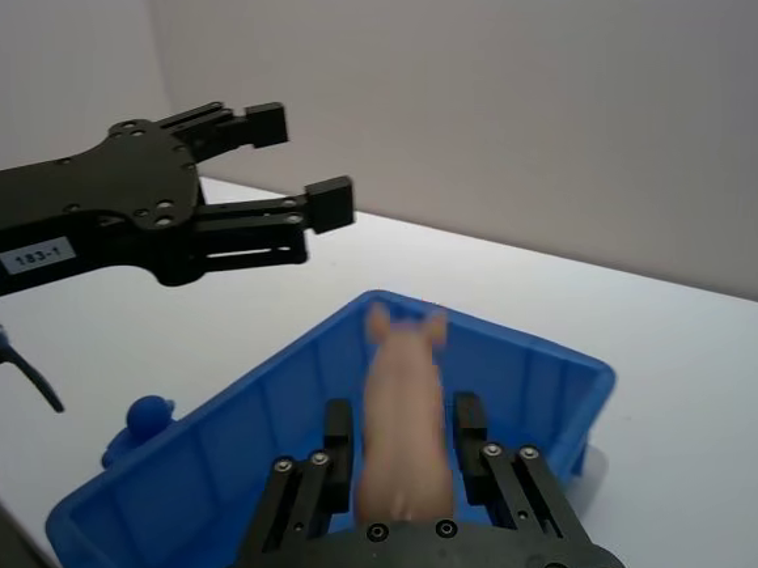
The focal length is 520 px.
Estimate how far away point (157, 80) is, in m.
0.816
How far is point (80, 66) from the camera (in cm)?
71.4
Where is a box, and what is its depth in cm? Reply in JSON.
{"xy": [547, 374], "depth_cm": 31.4}
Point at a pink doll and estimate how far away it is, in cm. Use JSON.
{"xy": [403, 386], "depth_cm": 15.2}
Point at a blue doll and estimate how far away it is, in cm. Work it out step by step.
Pixel: (148, 416)
Opposite edges: (110, 442), (171, 400)
Span in pixels = √((171 − 110)² + (442 − 400)²) = 74 px
Physical span ≈ 4.6 cm
Distance from the camera = focal length × physical span ÷ span in pixels = 520 × 4.6 ÷ 74 = 32.3 cm
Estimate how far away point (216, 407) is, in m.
0.280
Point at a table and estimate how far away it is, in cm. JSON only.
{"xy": [704, 361], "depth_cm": 40.1}
